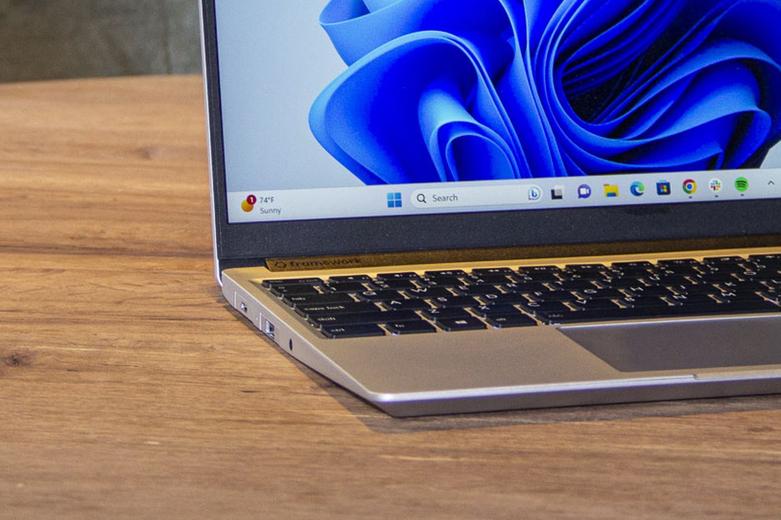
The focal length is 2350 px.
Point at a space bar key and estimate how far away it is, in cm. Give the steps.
Location: (663, 310)
Edge pixels: (541, 316), (777, 305)
Span in the image = √((777 − 541)² + (316 − 305)²) = 236 px
Physical span ≈ 8.4 cm
Depth = focal length × physical span ÷ span in the image = 2350 × 8.4 ÷ 236 = 83.6 cm
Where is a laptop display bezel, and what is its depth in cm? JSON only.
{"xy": [544, 221], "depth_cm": 92.6}
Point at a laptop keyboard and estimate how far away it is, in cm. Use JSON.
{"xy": [637, 290], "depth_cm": 86.2}
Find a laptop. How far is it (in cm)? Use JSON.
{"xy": [574, 70], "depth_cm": 93.8}
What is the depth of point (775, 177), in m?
0.960
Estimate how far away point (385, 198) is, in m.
0.912
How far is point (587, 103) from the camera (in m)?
0.940
